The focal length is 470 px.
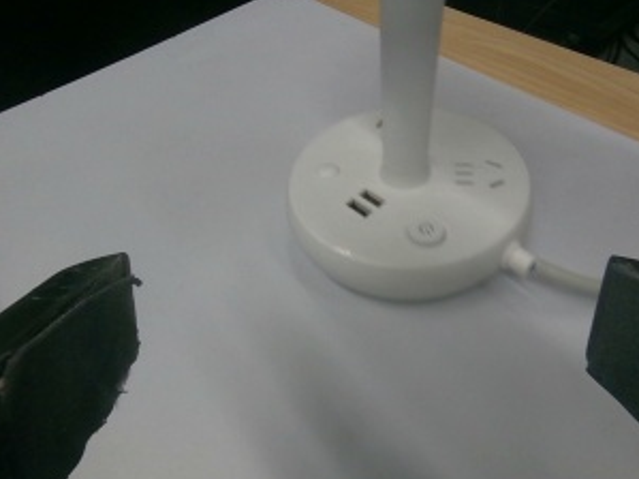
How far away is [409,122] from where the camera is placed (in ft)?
0.636

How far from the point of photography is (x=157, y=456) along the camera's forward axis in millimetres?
180

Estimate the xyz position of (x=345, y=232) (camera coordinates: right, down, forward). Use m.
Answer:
(0.011, -0.003, 0.206)

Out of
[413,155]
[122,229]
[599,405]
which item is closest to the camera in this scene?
[599,405]

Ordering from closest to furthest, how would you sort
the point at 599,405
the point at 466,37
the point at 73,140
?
the point at 599,405 → the point at 73,140 → the point at 466,37

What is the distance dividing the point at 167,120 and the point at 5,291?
156mm

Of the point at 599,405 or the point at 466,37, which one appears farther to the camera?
the point at 466,37

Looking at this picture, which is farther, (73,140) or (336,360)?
(73,140)

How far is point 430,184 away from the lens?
0.716 feet

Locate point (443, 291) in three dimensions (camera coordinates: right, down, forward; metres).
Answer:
(0.053, 0.022, 0.198)

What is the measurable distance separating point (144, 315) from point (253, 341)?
58mm

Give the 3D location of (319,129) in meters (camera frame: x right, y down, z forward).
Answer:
(0.000, -0.073, 0.307)

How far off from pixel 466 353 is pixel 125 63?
371mm

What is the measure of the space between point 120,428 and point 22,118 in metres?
0.286

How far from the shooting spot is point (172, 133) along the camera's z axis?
323 mm

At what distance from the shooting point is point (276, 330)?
0.211m

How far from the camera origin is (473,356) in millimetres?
193

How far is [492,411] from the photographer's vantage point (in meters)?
0.177

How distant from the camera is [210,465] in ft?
0.576

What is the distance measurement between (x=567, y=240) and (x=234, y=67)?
0.278 m

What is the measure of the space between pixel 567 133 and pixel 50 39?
1.344ft

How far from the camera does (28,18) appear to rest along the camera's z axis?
0.379 meters

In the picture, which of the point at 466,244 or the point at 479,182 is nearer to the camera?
the point at 466,244
